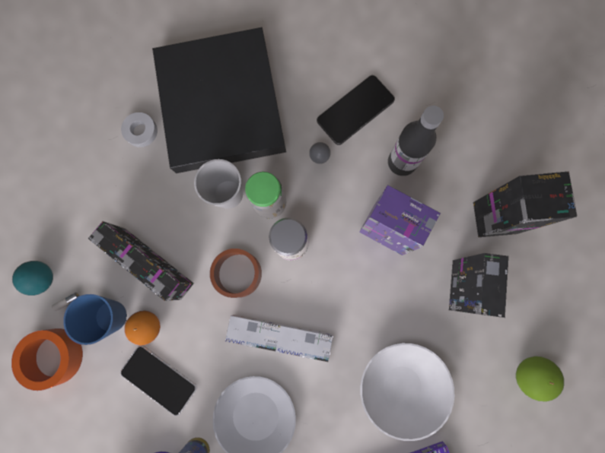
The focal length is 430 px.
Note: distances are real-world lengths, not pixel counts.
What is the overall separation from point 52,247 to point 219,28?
22.50 inches

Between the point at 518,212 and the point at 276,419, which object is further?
the point at 276,419

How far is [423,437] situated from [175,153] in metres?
0.692

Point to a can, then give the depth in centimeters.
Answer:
(289, 239), 72.6 centimeters

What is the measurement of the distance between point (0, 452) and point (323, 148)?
2.748 ft

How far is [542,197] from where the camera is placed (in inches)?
25.46

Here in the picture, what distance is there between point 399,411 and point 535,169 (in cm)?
53.9

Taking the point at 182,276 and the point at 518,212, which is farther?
the point at 182,276

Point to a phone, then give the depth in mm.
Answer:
(158, 380), 809 mm

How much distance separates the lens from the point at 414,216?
0.679 meters

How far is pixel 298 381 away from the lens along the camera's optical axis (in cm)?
80.8

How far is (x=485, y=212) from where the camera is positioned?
0.794 m

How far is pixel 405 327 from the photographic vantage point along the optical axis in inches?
32.16

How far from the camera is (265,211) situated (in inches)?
30.57

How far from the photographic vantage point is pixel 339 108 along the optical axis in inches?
34.59

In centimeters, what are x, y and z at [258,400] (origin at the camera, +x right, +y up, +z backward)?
(-8.2, -32.6, -80.1)

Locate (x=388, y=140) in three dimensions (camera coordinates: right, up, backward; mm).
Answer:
(175, 176, -874)

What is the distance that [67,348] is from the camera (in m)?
0.784

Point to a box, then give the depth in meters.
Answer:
(525, 204), 0.646 meters
